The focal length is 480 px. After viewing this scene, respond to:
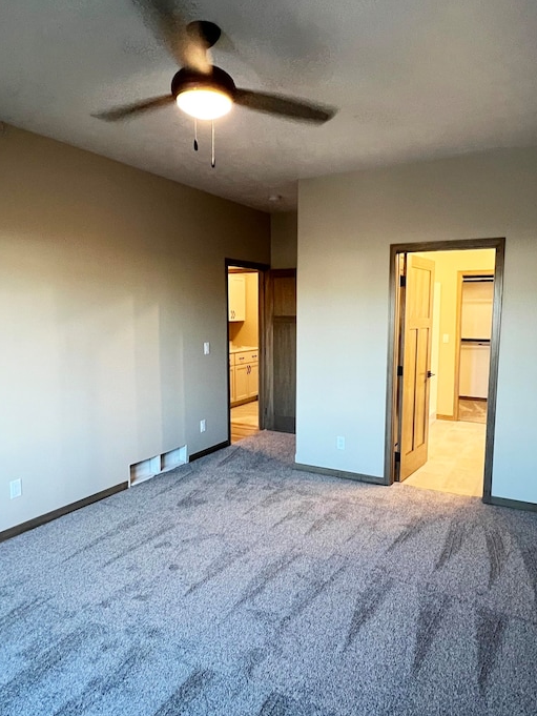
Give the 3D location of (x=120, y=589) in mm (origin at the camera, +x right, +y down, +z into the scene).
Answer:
(-834, 1308, 2749)

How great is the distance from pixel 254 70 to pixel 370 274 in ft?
6.99

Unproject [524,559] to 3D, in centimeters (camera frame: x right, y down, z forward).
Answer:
(164, 129, 297)

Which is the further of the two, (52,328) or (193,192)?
(193,192)

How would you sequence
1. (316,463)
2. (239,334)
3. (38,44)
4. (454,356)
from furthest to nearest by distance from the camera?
(239,334) → (454,356) → (316,463) → (38,44)

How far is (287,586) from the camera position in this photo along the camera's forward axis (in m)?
2.74

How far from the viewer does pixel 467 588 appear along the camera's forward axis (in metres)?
2.68

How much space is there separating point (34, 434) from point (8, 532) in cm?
68

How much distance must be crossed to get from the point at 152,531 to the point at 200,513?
42 cm

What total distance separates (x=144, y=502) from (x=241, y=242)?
125 inches

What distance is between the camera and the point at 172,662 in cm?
217

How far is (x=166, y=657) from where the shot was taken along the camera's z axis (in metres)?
2.21

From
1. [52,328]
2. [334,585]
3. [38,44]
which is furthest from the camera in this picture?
[52,328]

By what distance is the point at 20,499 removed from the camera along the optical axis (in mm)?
3471

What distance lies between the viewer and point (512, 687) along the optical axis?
1.96 m

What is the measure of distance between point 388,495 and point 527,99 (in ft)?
9.98

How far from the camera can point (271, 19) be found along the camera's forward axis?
6.54ft

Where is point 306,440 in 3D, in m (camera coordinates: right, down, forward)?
(0.38, 0.80, 4.68)

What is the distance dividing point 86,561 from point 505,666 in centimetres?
241

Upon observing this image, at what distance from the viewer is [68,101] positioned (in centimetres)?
288

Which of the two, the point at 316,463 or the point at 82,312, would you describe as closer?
the point at 82,312

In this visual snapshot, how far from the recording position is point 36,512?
3.58 metres

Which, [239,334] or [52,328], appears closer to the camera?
[52,328]
